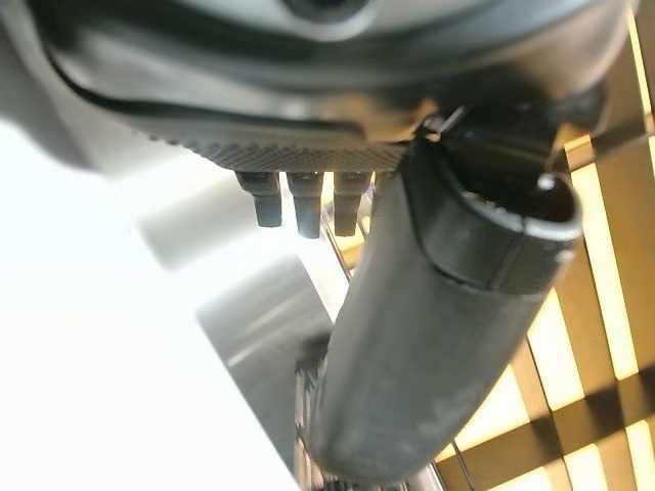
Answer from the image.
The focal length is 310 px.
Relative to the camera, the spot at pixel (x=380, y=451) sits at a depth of 0.080 meters.
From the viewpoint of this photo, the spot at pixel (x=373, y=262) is 0.064 meters away.
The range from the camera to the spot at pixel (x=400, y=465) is 0.082 meters.
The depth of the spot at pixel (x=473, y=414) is 0.070 meters.
